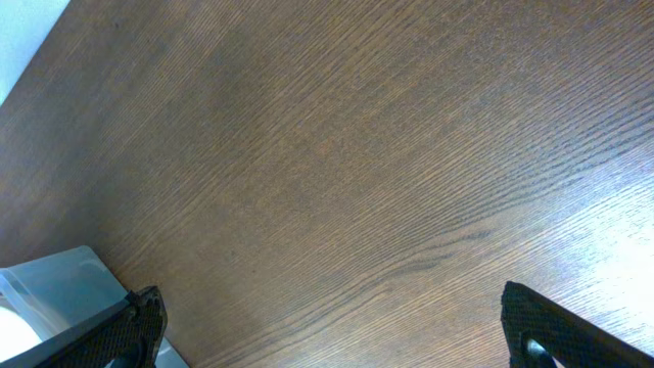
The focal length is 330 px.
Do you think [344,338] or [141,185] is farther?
[141,185]

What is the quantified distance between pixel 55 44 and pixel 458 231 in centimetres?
44.9

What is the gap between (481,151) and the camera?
0.261 m

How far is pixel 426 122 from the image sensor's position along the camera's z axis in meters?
0.268

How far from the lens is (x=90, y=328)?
0.230ft

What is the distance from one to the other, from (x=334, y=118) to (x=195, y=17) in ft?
0.529

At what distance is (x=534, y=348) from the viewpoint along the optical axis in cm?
7.9

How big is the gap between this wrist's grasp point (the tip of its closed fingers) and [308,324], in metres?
0.260

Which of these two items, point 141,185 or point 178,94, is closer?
point 178,94

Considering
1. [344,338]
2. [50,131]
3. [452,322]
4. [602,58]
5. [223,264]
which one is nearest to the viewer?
[602,58]

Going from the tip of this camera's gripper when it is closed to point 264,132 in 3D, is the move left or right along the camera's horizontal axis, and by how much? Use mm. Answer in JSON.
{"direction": "left", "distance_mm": 55}

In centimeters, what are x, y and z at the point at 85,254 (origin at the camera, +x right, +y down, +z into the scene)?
(-27.5, 8.2, 37.8)

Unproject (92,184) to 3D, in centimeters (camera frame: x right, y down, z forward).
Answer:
(-26.3, 0.2, 37.3)

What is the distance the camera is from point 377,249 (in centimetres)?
29.8

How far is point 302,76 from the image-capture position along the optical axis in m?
0.288

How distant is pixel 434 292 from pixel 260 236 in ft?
0.559

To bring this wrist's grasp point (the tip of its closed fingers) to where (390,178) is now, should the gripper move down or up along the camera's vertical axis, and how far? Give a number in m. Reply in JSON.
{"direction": "up", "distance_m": 0.039}

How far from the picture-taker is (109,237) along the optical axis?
0.380 meters

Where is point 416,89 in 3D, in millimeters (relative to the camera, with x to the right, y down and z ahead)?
(74, -75, 266)

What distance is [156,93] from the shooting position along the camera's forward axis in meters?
0.330

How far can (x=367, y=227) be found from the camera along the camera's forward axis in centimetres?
29.7

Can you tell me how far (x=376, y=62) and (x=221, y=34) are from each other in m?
0.145

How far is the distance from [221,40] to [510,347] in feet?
1.022

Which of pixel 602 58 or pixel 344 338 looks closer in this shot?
pixel 602 58

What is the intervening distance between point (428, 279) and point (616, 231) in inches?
5.65

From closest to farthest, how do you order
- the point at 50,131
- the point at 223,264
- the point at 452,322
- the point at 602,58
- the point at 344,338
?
the point at 602,58, the point at 452,322, the point at 344,338, the point at 223,264, the point at 50,131

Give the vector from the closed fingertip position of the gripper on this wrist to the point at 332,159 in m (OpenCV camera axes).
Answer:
(0.008, -0.055, 0.199)
